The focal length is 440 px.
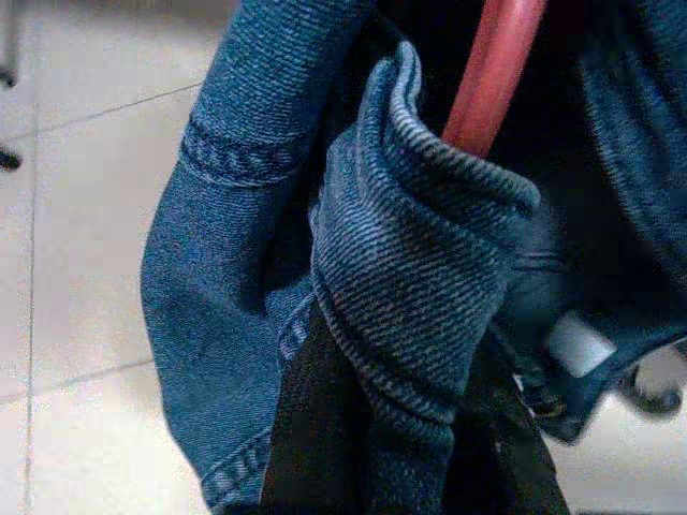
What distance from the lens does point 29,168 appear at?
88.6 centimetres

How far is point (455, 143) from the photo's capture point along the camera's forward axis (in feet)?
0.212

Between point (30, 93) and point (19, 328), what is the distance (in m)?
0.519

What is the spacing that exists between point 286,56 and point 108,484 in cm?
81.1

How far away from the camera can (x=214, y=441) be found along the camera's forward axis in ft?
0.432

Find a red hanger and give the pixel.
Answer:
[493,64]

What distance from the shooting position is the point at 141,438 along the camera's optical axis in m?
0.701

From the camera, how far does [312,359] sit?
6.3 cm

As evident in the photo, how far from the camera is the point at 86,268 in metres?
0.805

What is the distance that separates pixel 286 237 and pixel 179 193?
1.04 inches

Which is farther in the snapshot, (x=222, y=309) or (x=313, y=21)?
(x=222, y=309)

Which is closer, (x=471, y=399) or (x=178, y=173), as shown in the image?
(x=471, y=399)

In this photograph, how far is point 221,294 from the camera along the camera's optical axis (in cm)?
11.4

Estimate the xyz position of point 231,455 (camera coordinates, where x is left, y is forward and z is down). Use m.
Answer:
(0.034, 0.129, 0.059)

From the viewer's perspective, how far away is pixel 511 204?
55mm

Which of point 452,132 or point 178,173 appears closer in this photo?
point 452,132

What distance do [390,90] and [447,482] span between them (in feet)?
0.186

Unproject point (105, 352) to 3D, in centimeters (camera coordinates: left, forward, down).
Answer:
(41.7, 75.3, 16.5)
